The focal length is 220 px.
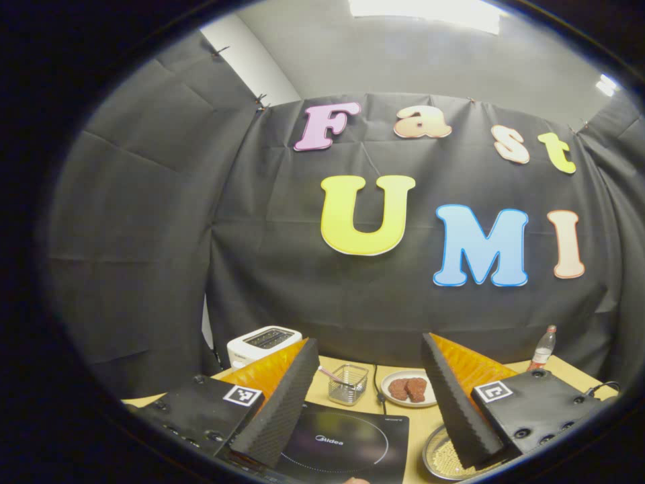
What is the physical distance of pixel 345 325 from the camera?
0.709 m

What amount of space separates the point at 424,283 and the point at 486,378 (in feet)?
2.118

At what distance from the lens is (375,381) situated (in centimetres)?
53.2

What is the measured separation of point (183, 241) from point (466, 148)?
1.252m

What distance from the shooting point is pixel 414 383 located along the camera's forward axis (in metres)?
0.467

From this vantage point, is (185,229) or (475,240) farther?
(185,229)

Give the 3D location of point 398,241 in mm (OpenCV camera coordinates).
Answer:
(257, -2, 700)

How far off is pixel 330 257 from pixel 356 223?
0.556 ft

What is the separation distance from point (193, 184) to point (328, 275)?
737 millimetres

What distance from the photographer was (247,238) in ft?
2.949

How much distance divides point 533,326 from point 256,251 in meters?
1.165

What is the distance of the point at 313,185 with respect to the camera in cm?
85.6

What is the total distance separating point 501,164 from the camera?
0.602 m

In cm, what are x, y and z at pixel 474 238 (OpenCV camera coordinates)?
(51.9, -1.4, 60.8)

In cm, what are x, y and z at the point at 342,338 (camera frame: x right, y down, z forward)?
(6.1, 39.6, 70.4)

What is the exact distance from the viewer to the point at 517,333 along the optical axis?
46.2 centimetres

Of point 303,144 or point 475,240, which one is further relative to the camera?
point 303,144

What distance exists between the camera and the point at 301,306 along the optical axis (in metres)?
0.777

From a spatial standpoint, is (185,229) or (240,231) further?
(240,231)

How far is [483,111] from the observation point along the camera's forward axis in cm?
65.1

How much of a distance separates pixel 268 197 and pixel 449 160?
78.4 centimetres
